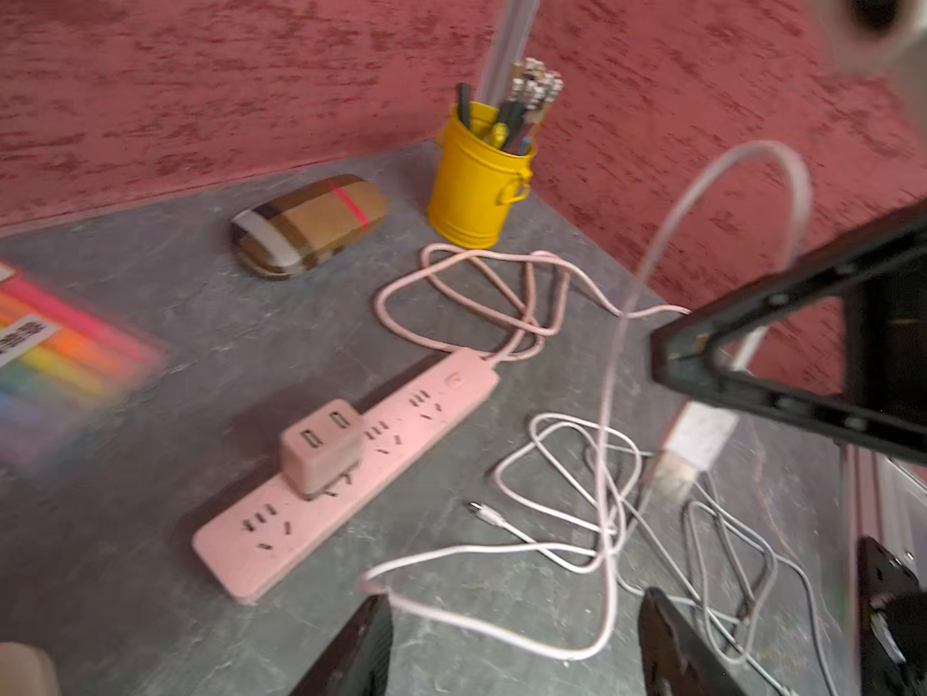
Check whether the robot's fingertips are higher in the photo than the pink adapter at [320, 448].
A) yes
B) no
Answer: B)
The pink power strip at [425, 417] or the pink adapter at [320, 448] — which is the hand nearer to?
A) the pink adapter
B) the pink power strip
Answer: A)
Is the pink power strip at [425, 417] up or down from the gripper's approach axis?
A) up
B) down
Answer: B)
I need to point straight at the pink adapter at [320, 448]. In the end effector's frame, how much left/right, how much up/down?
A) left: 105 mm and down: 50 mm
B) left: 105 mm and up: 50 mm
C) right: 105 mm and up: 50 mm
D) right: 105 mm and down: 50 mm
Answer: A)
